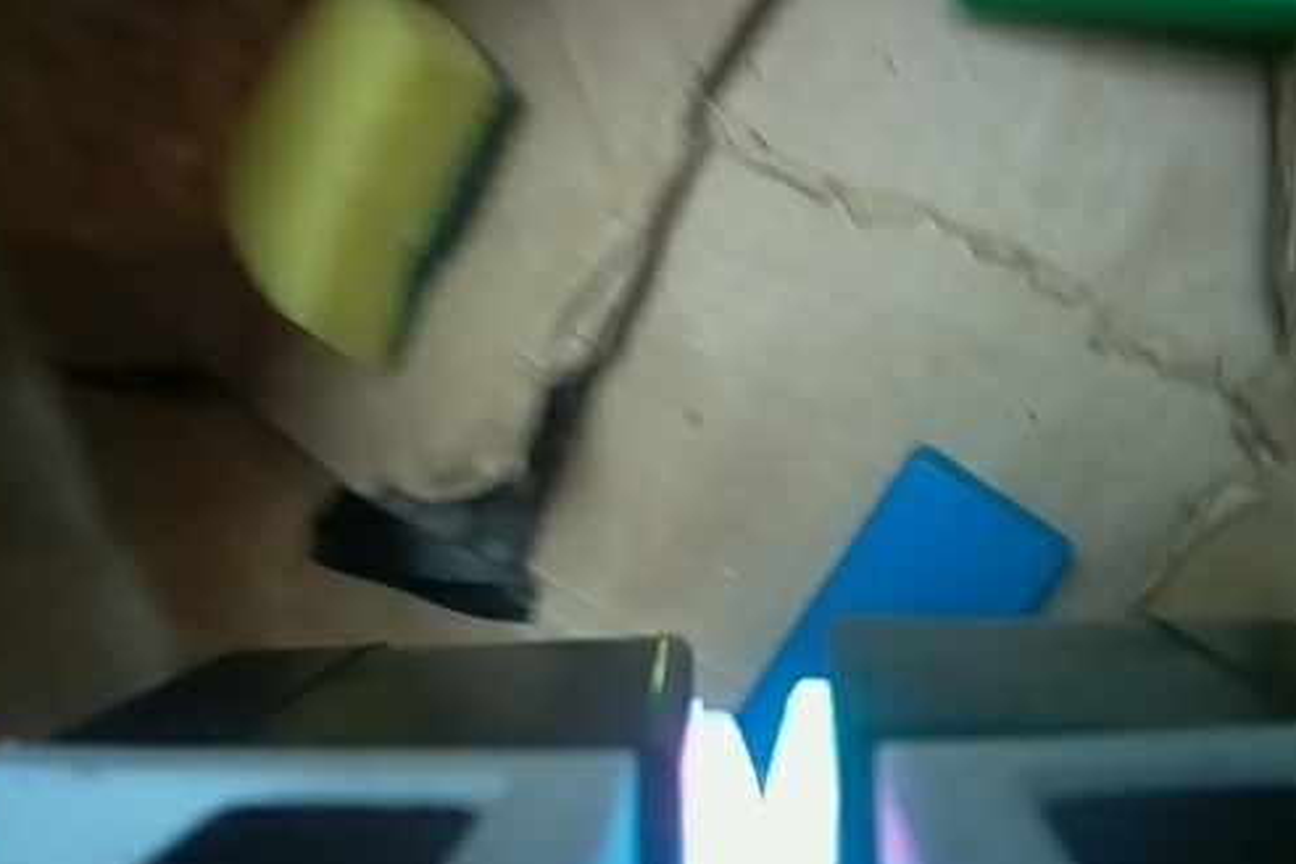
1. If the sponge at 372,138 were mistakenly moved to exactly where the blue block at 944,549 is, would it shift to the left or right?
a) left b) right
b)
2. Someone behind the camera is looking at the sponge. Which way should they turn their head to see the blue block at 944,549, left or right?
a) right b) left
a)
